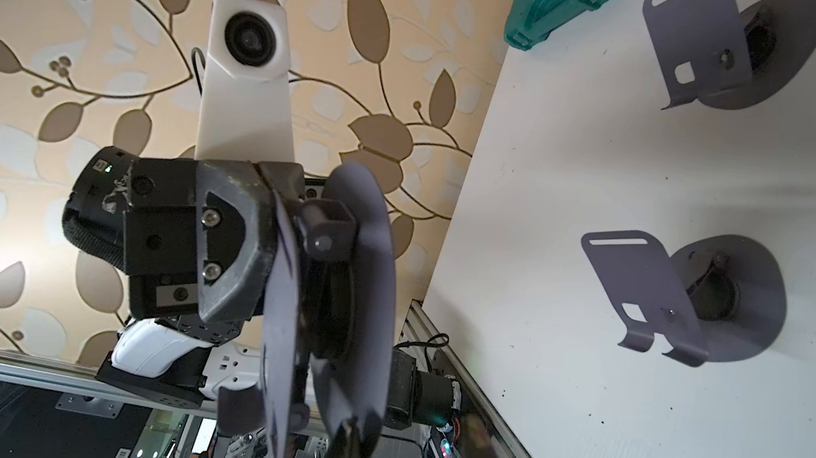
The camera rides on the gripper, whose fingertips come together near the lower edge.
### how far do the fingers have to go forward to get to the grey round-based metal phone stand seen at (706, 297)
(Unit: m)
0.154 meters

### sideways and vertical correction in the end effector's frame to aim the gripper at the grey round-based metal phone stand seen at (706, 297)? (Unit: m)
0.204 meters to the right, 0.069 meters down

